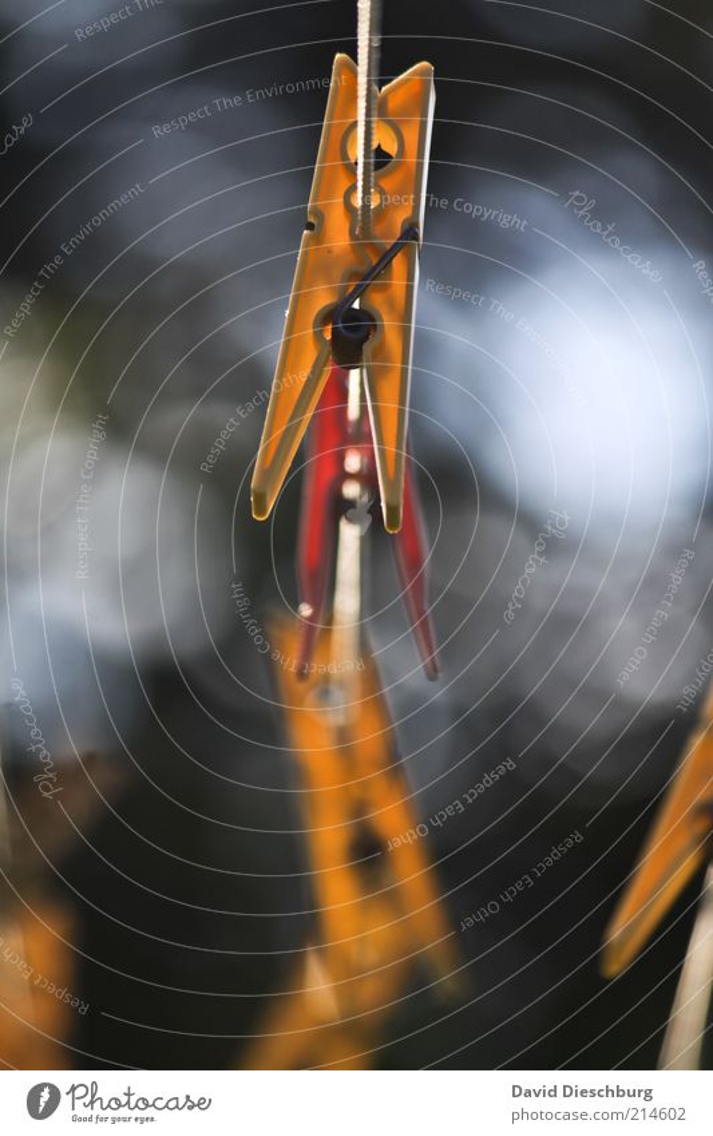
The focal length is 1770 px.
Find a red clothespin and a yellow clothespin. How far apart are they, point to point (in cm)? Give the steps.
Red clothespin: at (352, 491), depth ≈ 30.2 cm
Yellow clothespin: at (356, 278), depth ≈ 29.3 cm
Gap in the image plane ≈ 3.5 cm
Depth gap = 30.2 - 29.3 = 0.9 cm
Straight-line distance = √(gap in the image plane² + depth gap²) = √(3.5² + 0.9²) = 3.6 cm
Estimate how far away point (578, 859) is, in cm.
30.4
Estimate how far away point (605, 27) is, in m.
0.320
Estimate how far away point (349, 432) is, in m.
0.298
